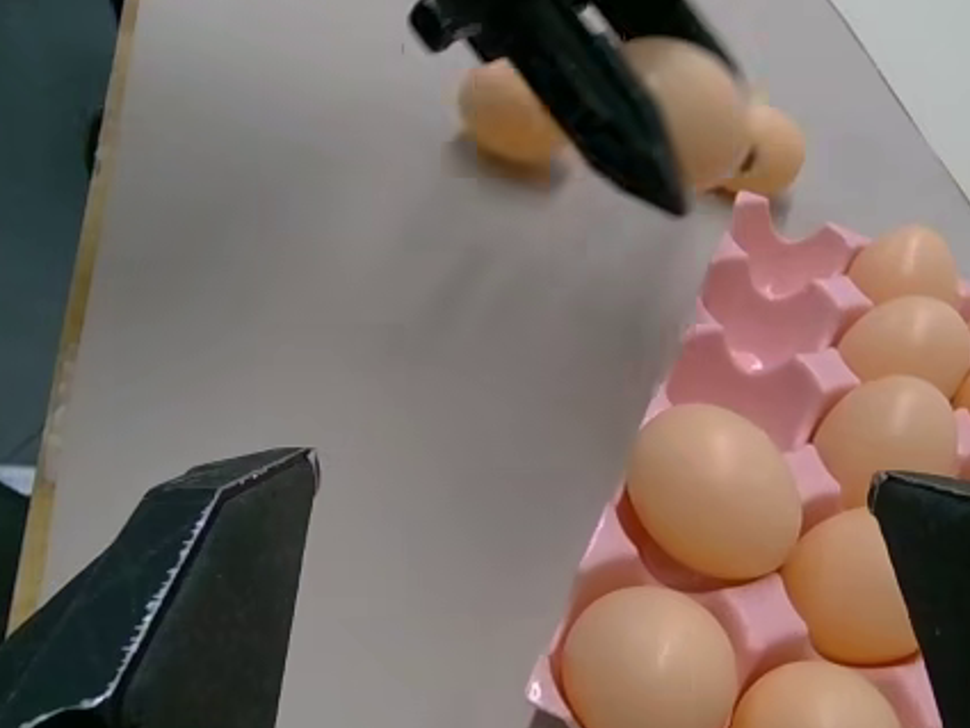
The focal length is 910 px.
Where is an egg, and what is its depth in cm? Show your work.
Location: (649, 667)
Edge pixels: (560, 673), (736, 673)
Span in the image = 736 - 560 = 176 px
Physical span ≈ 4.0 cm
Distance from the camera = focal length * physical span / span in the image = 910 * 4.0 / 176 = 20.7 cm
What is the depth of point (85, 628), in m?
0.06
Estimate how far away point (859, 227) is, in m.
0.40
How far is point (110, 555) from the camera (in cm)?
6.8
